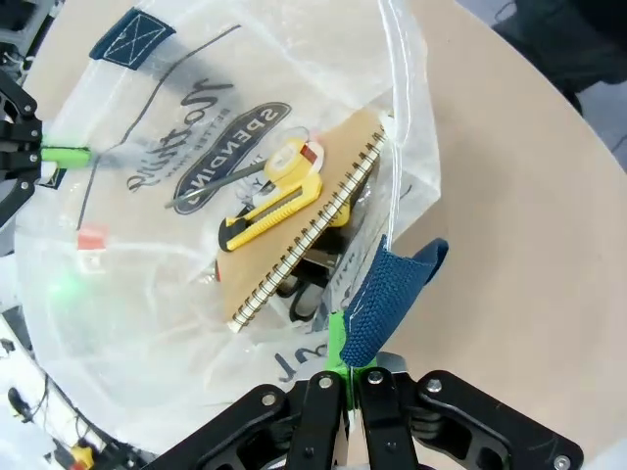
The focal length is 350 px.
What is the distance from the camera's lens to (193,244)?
1.162 ft

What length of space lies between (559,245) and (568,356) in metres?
0.149

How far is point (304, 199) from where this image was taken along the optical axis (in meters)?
0.269

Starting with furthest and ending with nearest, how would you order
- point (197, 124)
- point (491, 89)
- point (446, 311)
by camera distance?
point (446, 311) > point (491, 89) > point (197, 124)

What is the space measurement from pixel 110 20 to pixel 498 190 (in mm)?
587

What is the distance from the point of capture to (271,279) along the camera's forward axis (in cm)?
25.1

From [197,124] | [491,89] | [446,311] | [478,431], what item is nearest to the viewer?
[478,431]

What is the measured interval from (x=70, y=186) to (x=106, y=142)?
0.044 meters

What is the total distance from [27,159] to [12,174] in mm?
14

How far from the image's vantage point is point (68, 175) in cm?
21.1

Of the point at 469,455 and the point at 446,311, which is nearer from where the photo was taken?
the point at 469,455

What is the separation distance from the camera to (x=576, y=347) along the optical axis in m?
0.346

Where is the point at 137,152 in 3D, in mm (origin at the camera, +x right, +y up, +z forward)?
(-140, 72, 252)

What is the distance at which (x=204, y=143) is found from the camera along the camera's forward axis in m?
0.287

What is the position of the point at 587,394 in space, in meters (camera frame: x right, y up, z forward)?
(0.375, -0.208, 0.351)

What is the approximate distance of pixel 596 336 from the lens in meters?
0.337

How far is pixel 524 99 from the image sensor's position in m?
0.313

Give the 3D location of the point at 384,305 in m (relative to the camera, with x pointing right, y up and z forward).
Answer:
(0.021, -0.019, 0.105)

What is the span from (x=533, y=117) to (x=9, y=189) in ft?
1.504

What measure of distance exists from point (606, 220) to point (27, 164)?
1.754 ft

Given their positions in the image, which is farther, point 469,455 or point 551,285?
point 551,285

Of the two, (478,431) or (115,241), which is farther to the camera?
(115,241)

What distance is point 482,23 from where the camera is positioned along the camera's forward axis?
0.306m
